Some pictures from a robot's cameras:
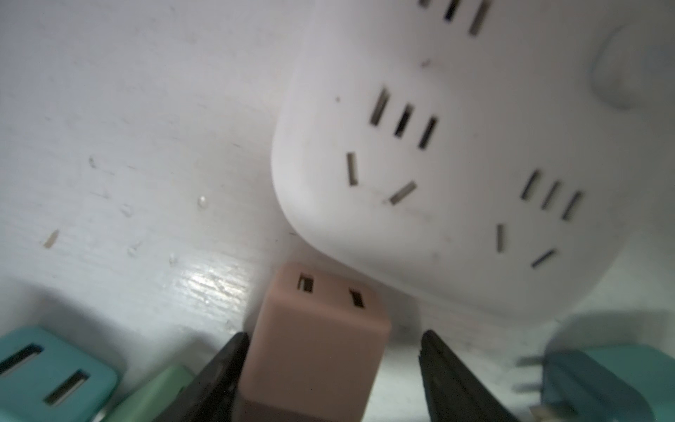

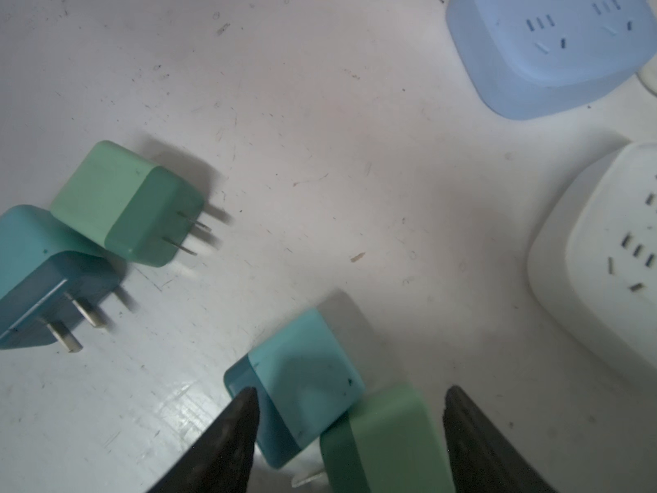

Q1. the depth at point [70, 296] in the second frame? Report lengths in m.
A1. I'd estimate 0.131 m.

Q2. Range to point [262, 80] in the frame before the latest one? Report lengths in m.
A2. Looks like 0.078 m.

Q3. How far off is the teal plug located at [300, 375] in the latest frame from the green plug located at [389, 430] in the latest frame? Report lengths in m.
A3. It's about 0.041 m.

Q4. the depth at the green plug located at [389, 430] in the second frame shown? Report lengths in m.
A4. That's 0.108 m.

